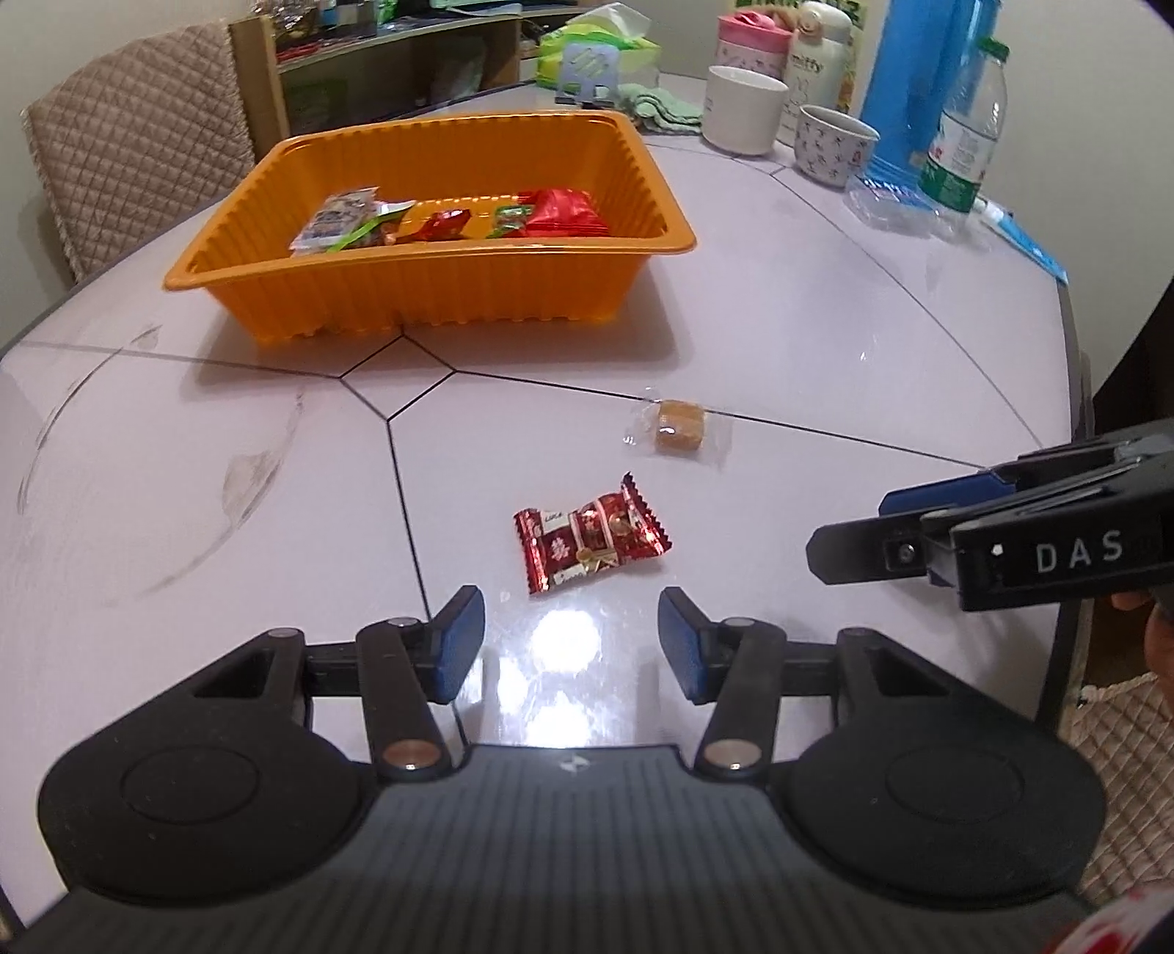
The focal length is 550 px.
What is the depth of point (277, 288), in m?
0.240
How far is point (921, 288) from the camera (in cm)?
36.2
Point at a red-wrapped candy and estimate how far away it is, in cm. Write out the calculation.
Location: (609, 531)
Opposite edges: (523, 552), (651, 512)
Apparent size = √((651 − 523)² + (552 − 512)²) = 134 px
Actual size ≈ 5.1 cm
Distance from the camera = focal length × actual size / apparent size = 550 × 5.1 / 134 = 20.9 cm
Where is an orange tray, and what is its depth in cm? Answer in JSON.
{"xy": [475, 164], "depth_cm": 36.6}
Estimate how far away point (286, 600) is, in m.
0.194
